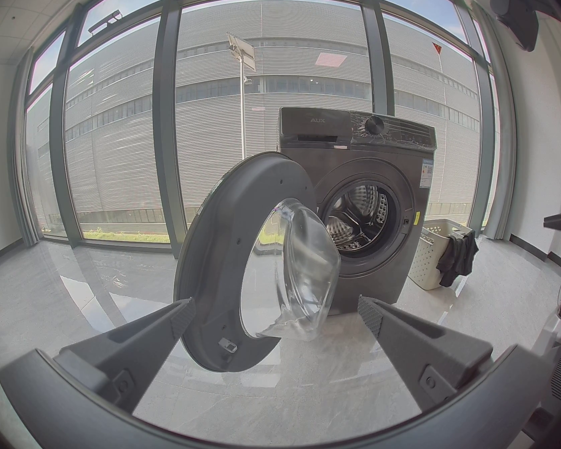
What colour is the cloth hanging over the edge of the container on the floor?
Black

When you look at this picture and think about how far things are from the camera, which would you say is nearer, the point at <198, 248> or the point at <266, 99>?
The point at <198, 248>.

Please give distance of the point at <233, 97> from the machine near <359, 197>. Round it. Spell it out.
Ninety-seven centimetres.

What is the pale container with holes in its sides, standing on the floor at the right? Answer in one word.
Basket

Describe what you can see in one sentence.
My gripper's two jaws are in front of a dark front-loading washing machine with its round door wide open, with a laundry basket beside it and tall windows behind.

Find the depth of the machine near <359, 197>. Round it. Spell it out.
Eighty-one centimetres.

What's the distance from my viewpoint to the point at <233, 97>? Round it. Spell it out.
Ninety-two centimetres.

